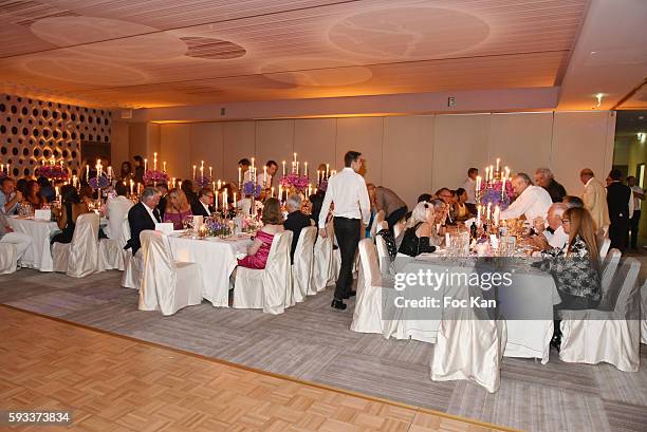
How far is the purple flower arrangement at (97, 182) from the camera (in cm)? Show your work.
Edge pixels: (89, 184), (109, 180)
True span ≈ 36.3 cm
Span in the image = √((109 - 89)² + (184 - 180)²) = 20 px
Focal length ≈ 470 px
Depth = focal length · true span / span in the image = 470 · 36.3 / 20 = 853.0 cm
